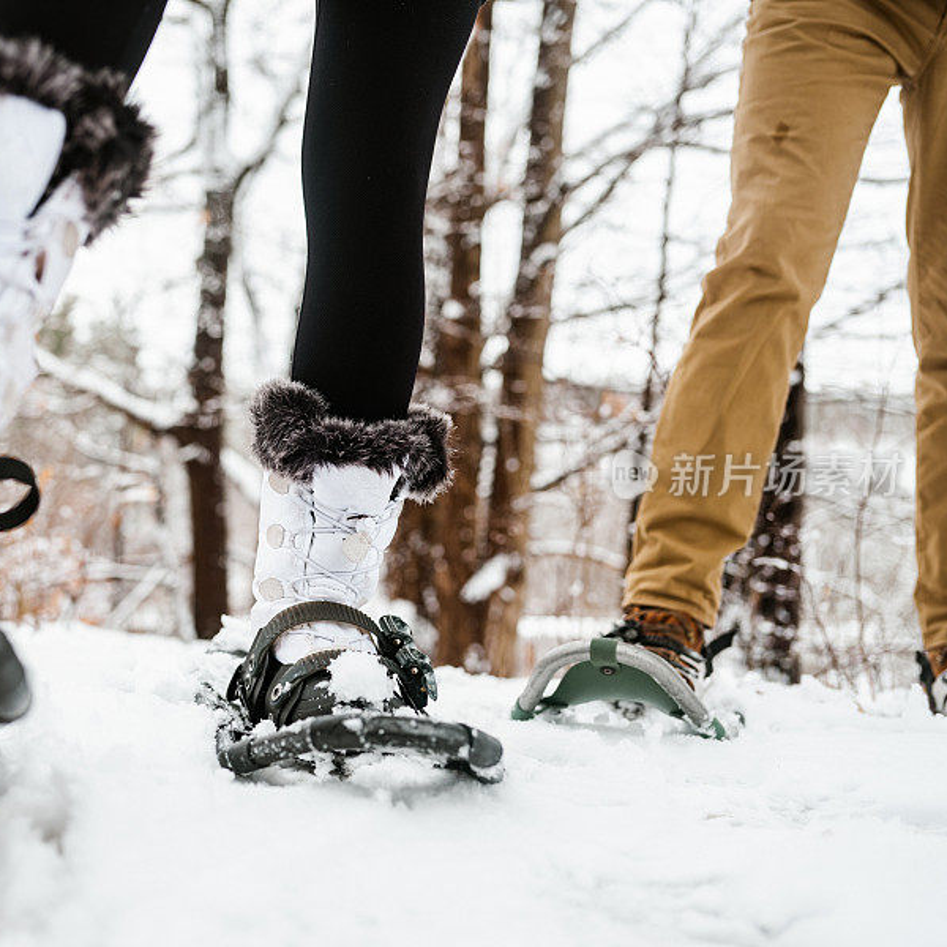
open gripper how much for the white winter boot at [330, 550]?
A. 0.11 m B. 0.07 m
A
Estimate the actual length of the white winter boot at [330, 550].
A. 0.08 m B. 0.04 m C. 0.27 m D. 0.15 m
C
What is the distance between the camera and the brown hiking boot at [666, 638]?
A. 0.55 m B. 4.49 m C. 1.11 m D. 2.23 m
C
